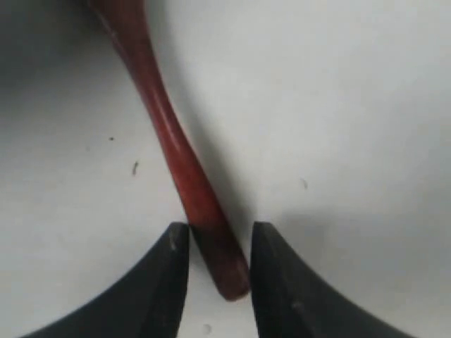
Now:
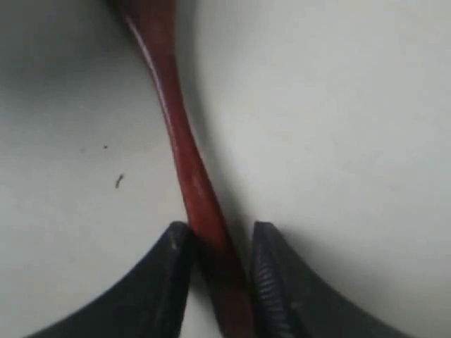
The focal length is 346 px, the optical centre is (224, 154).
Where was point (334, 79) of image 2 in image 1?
[326, 17]
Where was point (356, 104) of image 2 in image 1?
[349, 39]
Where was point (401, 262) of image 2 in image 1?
[400, 176]
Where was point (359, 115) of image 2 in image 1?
[353, 49]
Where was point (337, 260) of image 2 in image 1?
[346, 188]
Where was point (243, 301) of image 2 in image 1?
moved
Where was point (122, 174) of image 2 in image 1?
[137, 161]
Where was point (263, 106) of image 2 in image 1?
[259, 62]
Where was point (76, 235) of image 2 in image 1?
[108, 226]
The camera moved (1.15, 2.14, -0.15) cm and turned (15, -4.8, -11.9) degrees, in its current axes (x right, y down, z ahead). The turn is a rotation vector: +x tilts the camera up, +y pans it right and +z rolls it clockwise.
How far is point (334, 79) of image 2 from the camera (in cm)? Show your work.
Match in image 1: (326, 17)
Lens distortion: small
With the camera's turn undone = (326, 17) rotated by (-15, 4.8, 11.9) degrees = (368, 137)
Parallax in y = 137 − 79 = 58 px
Pixels from centre = 137 − 154 = -17 px
Depth = (focal length × move down − pixels from centre × move ahead) ÷ parallax = (346 × 2.14 − (-17) × (-0.15)) ÷ 58 = (740.44 − 2.55) ÷ 58 = 737.89 ÷ 58 = 12.7 cm
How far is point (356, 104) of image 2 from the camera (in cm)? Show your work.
Match in image 1: (349, 39)
Lens distortion: small
With the camera's turn undone = (349, 39) rotated by (-15, 4.8, 11.9) degrees = (389, 161)
Parallax in y = 161 − 104 = 57 px
Pixels from centre = 161 − 154 = 7 px
Depth = (focal length × move down − pixels from centre × move ahead) ÷ parallax = (346 × 2.14 − 7 × (-0.15)) ÷ 57 = (740.44 − (-1.05)) ÷ 57 = 741.49 ÷ 57 = 13.0 cm
